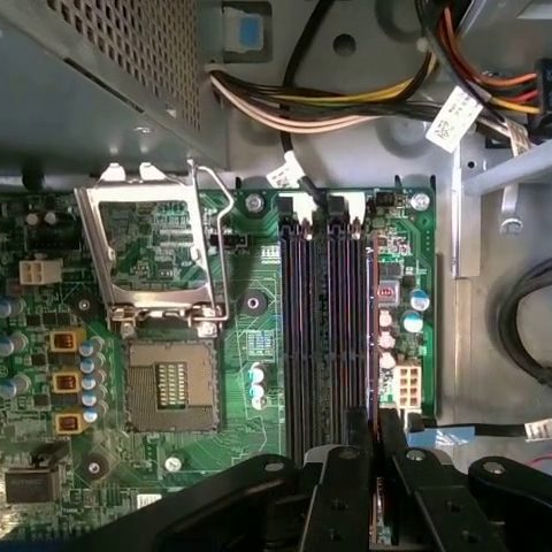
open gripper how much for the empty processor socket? Just about 3.9 centimeters.
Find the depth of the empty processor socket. Somewhere near 20.3 centimeters.
